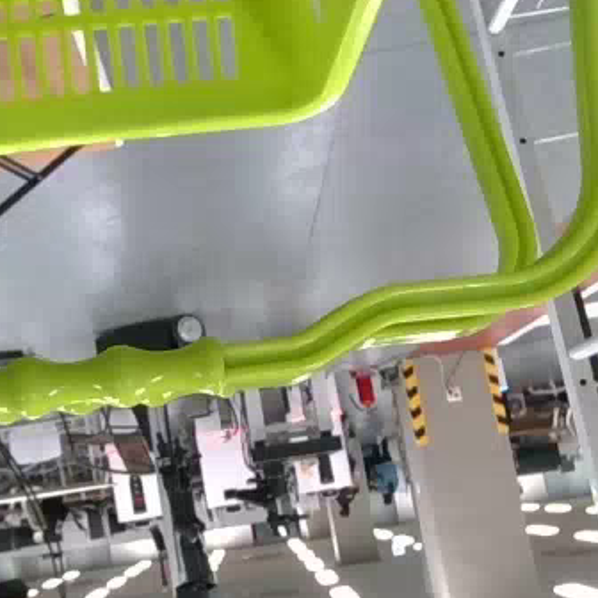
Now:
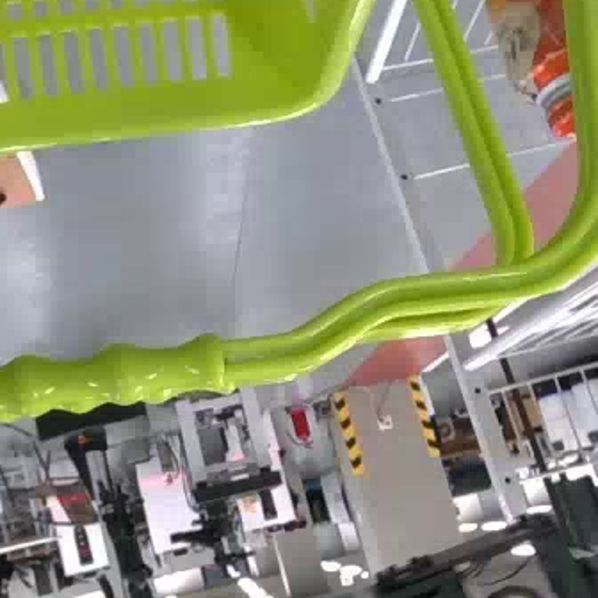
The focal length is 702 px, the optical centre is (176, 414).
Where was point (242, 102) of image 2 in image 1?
moved
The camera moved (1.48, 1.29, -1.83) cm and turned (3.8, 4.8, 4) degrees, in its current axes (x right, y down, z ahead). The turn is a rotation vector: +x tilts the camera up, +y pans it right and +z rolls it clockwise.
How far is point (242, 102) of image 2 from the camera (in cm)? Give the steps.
Same point in image 1: it moved, so can't triangulate
Depth ≈ 32.7 cm
